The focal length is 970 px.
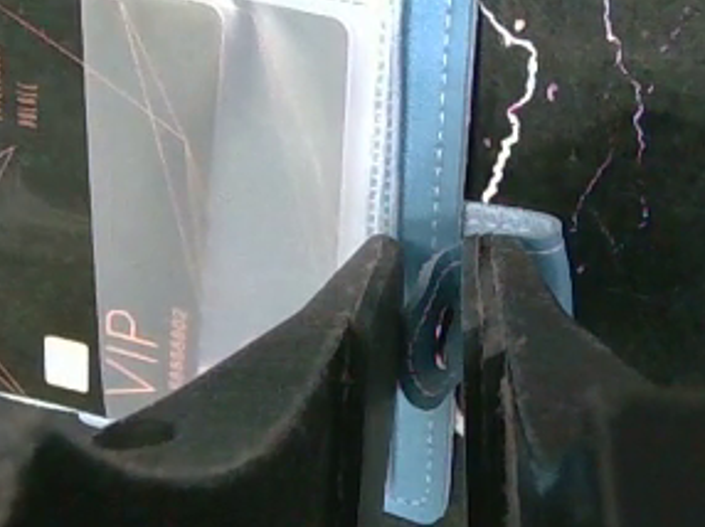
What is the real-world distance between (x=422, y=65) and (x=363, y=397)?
0.188ft

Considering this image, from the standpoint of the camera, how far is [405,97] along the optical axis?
0.478ft

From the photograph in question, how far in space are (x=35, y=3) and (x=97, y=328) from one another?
5.9 centimetres

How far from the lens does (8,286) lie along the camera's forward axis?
0.617 ft

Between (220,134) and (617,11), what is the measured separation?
0.066 meters

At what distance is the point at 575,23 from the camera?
0.133 metres

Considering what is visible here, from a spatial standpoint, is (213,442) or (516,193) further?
(516,193)

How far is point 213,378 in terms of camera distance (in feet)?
0.307

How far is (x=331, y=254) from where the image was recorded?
0.161 metres

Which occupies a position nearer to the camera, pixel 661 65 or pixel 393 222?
pixel 661 65

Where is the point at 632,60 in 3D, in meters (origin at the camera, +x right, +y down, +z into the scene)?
(0.040, -0.029, 0.132)

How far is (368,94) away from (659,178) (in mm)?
45

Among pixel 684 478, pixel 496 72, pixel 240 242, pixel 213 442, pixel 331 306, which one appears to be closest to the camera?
pixel 684 478

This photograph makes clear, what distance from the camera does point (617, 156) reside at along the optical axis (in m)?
0.139

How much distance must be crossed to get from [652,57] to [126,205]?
0.299 feet

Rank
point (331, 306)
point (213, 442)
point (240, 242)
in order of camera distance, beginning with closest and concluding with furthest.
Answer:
point (213, 442) < point (331, 306) < point (240, 242)

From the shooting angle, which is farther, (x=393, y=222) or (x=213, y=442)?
(x=393, y=222)

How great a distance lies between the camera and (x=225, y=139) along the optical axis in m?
0.159

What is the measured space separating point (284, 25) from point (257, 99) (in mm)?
13

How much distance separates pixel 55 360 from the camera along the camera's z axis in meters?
0.192

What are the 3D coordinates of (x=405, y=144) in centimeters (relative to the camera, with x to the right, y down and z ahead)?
(0.8, -1.8, 14.8)

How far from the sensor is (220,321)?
17.5 centimetres

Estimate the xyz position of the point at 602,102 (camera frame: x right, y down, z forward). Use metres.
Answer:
(0.036, -0.023, 0.136)
